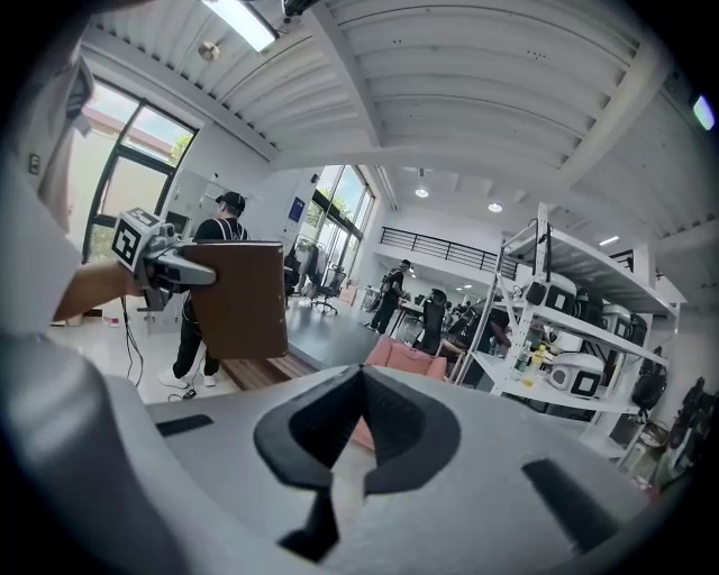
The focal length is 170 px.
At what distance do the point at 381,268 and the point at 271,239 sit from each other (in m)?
5.251

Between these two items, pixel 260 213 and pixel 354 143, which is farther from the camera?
pixel 260 213

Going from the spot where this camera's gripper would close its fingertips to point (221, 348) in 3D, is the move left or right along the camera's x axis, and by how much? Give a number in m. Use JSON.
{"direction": "left", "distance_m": 0.263}

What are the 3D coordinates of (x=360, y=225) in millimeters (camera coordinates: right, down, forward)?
(-31, -2272, 6222)

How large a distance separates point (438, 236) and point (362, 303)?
3962 mm

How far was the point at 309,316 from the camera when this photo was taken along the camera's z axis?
334.8 centimetres

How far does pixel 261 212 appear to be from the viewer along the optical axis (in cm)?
253.6

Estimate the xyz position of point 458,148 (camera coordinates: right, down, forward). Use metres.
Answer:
(0.909, -1.268, 1.198)

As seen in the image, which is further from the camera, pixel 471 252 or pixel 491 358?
pixel 471 252

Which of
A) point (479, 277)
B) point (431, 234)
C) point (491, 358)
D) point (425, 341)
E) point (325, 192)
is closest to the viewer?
point (491, 358)

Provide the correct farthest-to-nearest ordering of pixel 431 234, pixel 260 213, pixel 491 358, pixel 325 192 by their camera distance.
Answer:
pixel 431 234
pixel 325 192
pixel 260 213
pixel 491 358

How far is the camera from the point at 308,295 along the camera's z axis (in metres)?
4.173

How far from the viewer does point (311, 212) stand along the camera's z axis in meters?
4.065

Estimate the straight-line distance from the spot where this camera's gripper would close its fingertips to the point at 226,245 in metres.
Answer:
0.254

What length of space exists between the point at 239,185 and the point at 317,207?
2.301m

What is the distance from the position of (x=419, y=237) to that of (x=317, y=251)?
4.440 meters

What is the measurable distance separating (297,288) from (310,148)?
11.055ft

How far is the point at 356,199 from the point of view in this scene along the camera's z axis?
5506 mm

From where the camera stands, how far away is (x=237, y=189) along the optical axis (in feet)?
6.609

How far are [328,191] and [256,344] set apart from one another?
4.807 metres

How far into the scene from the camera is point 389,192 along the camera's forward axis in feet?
19.503

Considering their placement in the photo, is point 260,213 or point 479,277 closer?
point 260,213

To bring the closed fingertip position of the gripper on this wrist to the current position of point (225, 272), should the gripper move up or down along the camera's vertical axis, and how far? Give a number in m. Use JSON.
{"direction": "up", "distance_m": 0.073}

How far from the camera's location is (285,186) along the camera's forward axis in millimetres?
2762

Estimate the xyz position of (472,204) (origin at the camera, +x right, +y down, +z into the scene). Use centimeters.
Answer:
(431.3, -311.3, 555.1)

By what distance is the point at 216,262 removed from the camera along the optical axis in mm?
217

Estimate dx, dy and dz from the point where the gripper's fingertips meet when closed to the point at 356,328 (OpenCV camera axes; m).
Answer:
(-0.083, 0.873, 3.471)
